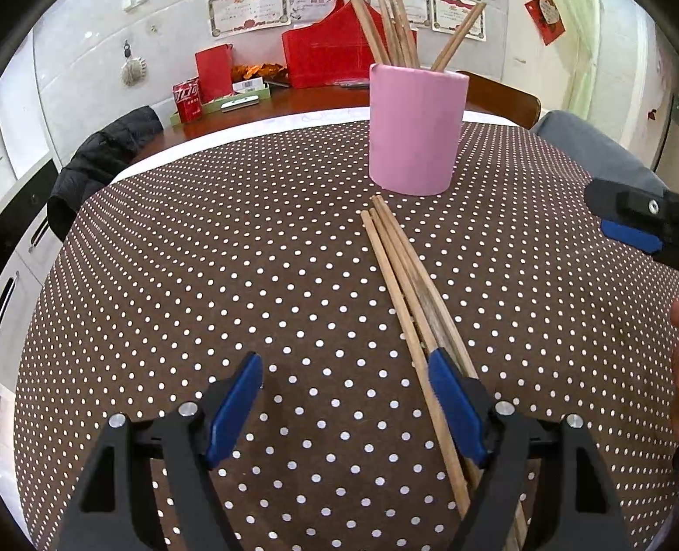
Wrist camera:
### does the table @ (210, 277) sit further than 35 centimetres away from the lens
Answer yes or no.
No

### Give an estimate of the distance between the surface at (398, 74) and the pink cup @ (414, 132). Measure in centimetres. Tell me briefly.
Around 4.9 centimetres, point to point.

### camera to the surface at (398, 74) distance pls
Measure in centimetres. Tell me briefly.
About 14.9 centimetres from the camera.

